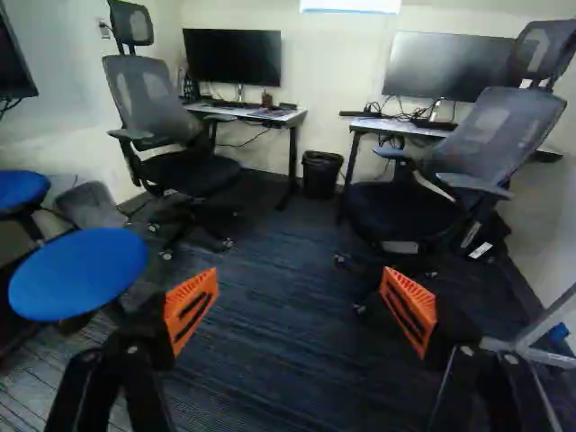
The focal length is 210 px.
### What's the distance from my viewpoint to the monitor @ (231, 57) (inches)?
Maybe 68.2 in.

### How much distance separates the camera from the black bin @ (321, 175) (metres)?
It's about 2.032 m away.

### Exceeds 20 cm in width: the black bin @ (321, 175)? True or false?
true

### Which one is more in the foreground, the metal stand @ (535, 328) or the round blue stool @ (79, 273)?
The round blue stool is in front.

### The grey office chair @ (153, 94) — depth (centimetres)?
It's roughly 121.3 cm from the lens.

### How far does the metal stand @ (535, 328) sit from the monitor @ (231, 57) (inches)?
Around 98.5 in, point to point.

